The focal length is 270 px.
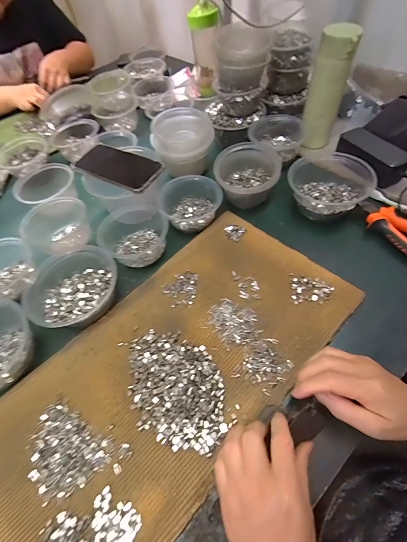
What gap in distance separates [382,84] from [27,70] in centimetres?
99.6

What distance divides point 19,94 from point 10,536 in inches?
36.71

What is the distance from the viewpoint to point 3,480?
0.311 metres

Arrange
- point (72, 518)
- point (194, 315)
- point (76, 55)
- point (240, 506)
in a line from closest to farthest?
point (240, 506)
point (72, 518)
point (194, 315)
point (76, 55)

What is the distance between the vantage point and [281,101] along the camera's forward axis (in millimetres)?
612

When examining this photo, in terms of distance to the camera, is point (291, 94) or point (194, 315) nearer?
point (194, 315)

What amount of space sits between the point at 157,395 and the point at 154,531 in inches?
4.92

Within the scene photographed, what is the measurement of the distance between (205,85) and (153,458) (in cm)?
83.0

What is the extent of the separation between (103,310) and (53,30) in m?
0.960

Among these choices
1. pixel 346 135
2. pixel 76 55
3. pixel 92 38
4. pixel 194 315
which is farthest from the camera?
pixel 92 38

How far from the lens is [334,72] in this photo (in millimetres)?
475

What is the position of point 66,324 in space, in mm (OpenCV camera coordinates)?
(-192, 74, 383)

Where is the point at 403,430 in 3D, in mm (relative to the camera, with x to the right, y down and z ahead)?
(195, 155, 266)

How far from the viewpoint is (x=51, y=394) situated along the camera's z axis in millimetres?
361

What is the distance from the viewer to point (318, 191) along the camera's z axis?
51.1 cm

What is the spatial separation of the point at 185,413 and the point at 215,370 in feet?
0.205

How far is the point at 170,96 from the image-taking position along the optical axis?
0.730 metres

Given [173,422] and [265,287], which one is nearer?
[173,422]

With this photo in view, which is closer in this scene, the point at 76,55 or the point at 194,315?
the point at 194,315

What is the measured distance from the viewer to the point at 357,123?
0.613m

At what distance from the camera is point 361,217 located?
0.467 metres

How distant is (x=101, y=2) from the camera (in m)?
1.155

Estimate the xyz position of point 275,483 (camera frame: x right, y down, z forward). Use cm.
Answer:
(6.1, 18.1, 23.3)
